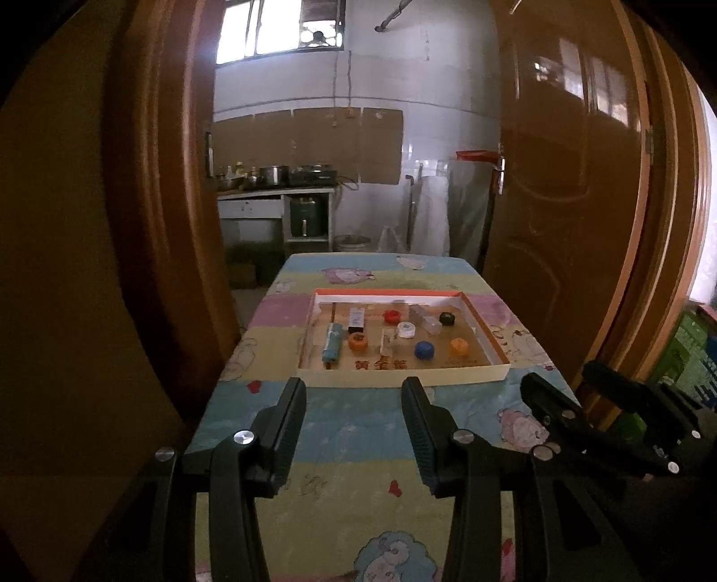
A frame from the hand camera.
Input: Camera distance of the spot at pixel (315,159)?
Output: 197.0 centimeters
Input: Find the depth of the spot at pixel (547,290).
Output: 73.8 centimeters
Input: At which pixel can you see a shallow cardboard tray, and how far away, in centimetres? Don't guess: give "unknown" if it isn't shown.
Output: (486,374), 35.0 centimeters
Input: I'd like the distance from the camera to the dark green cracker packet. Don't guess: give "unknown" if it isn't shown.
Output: unknown
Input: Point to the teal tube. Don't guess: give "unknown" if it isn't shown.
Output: (332,348)
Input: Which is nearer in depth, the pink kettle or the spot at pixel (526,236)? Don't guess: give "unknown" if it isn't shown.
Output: unknown
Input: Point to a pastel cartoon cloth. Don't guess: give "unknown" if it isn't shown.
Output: (359,448)
